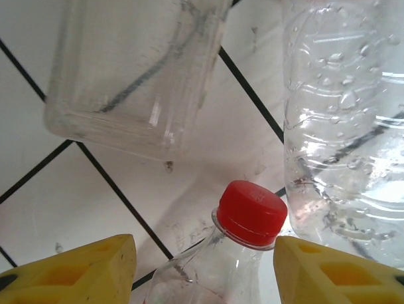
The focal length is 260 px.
[request] Taking depth into account, what's the distance between the red-capped bottle at <251, 214> and the point at <165, 196>? I need it in centimeters.
[reply] 7.0cm
[request] depth from camera for the red-capped bottle at <251, 214>
I need it in centimeters.
[reply] 10.6cm
[request] Let me know the depth of the point at <107, 196>. I need it in centimeters.
[reply] 16.6cm
[request] Tell me how far into the scene the point at <399, 68> sits, measured from the camera. I need it in centimeters.
[reply] 13.3cm
[request] From the camera, how far is the point at <258, 64>? I need it in centimeters.
[reply] 14.1cm
[request] What's the distance from my viewpoint to the point at <143, 58>? I need it in centimeters.
[reply] 14.7cm
[request] In the actual world, the point at <301, 278> is how far from the point at <143, 58>? I need it in centimeters.
[reply] 13.0cm
